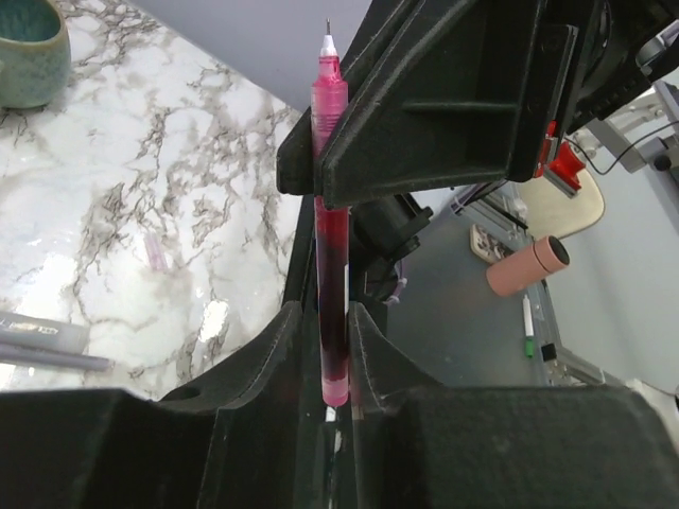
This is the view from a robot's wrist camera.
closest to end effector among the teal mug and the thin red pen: The thin red pen
